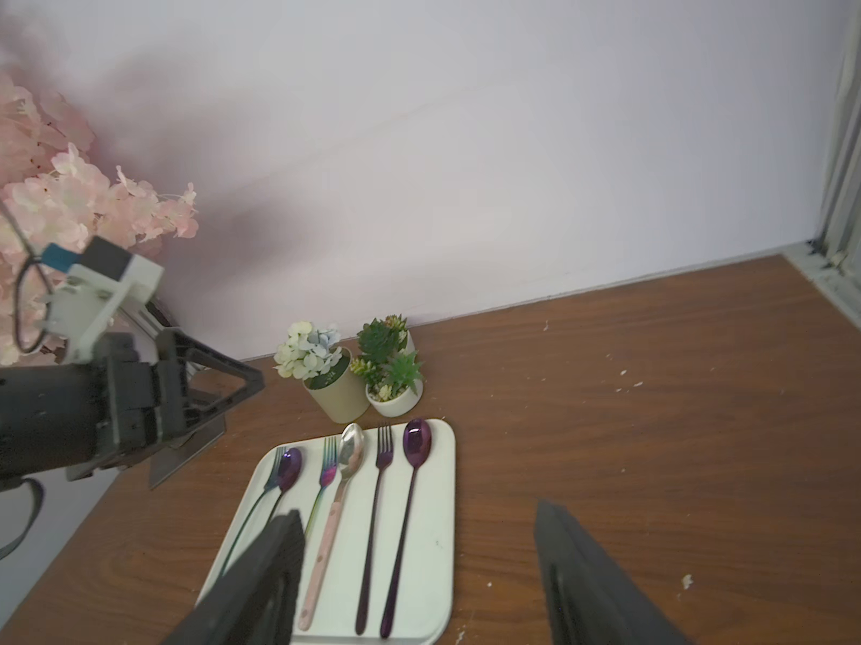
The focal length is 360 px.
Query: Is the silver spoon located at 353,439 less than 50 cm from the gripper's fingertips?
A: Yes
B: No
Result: A
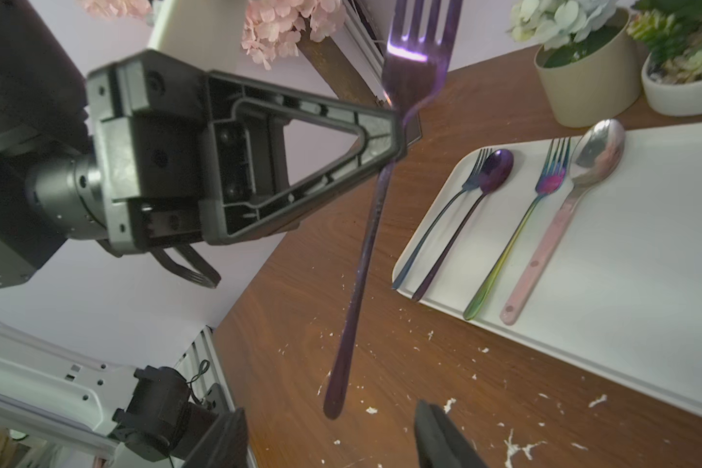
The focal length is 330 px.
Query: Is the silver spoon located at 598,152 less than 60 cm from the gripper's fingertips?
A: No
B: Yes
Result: B
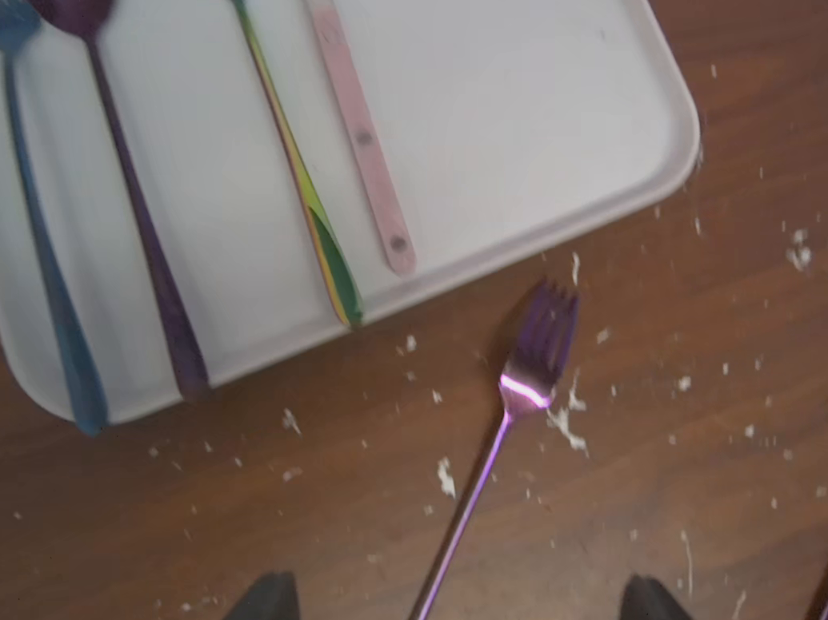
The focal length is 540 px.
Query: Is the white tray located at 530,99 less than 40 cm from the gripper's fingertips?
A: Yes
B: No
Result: A
